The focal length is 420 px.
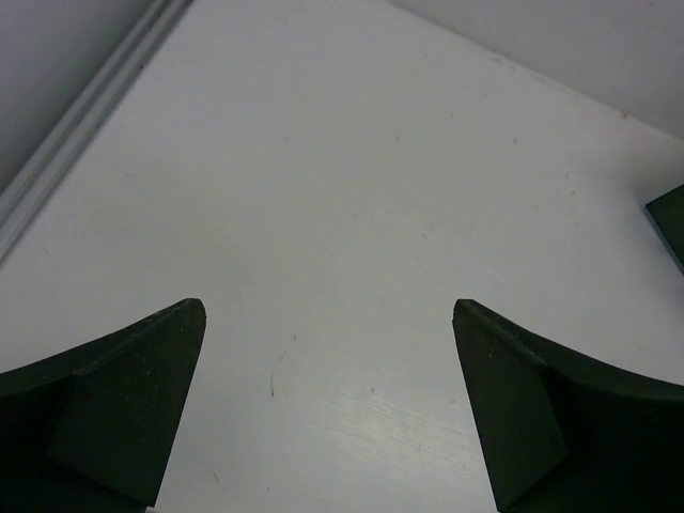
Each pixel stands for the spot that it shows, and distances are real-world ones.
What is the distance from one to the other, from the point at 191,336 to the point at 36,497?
0.221 feet

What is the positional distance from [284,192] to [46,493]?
1.346 ft

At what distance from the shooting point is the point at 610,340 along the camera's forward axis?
1.659 feet

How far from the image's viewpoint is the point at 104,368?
0.089 meters

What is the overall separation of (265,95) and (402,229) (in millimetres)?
236

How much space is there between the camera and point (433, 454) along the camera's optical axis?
0.400 metres

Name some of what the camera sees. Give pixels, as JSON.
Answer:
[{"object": "chest", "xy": [671, 219]}]

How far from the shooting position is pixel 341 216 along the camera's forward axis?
1.558ft

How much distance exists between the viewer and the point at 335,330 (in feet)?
1.384

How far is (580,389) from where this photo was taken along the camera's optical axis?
71 millimetres

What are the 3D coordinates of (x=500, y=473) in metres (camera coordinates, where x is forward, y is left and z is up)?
(0.107, -0.040, -0.055)

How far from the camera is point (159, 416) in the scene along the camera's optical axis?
115 millimetres

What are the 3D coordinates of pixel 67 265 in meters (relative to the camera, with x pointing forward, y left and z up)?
(0.381, 0.255, -0.003)

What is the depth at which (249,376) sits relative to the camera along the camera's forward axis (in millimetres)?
384

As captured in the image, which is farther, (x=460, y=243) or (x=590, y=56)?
(x=590, y=56)

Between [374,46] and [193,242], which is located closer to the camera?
[193,242]

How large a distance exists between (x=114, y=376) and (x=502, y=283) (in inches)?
18.48

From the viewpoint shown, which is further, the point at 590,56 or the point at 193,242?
the point at 590,56
